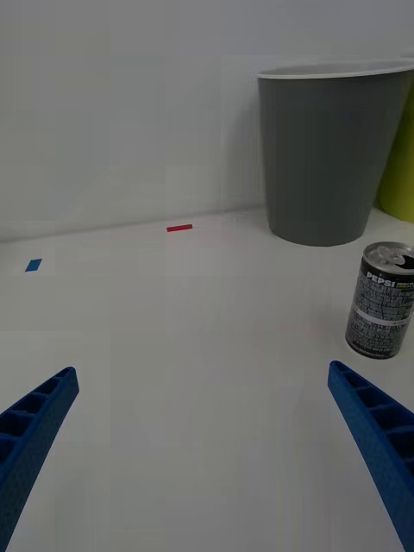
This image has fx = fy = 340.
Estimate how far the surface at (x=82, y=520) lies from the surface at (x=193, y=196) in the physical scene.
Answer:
roughly 49.8 cm
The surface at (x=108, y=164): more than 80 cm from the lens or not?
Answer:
no
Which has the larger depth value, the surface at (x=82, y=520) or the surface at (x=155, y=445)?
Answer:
The surface at (x=155, y=445) is the more distant one.
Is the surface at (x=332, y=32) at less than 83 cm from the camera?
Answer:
yes
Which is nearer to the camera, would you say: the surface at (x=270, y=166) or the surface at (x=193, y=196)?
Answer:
The surface at (x=270, y=166) is the nearer one.
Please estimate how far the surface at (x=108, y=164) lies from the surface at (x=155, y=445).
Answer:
Looks like 45.1 cm.
